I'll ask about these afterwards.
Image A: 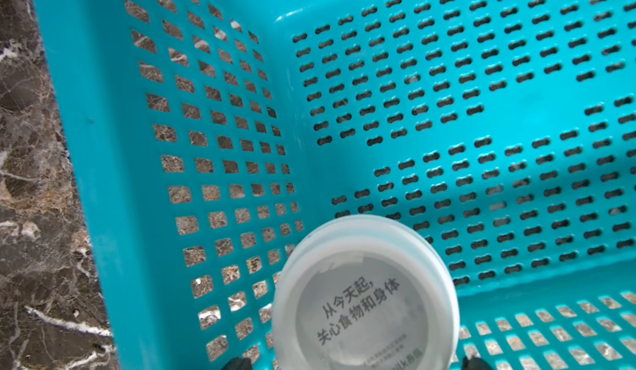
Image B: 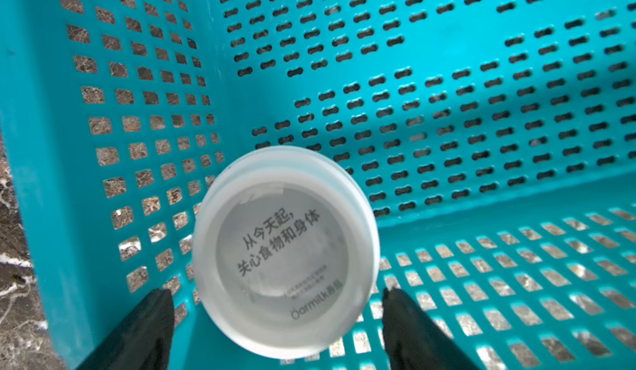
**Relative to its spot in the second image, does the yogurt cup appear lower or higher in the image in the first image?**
Lower

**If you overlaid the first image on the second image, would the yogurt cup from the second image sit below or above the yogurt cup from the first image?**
Above

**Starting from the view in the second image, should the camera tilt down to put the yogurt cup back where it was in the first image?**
No

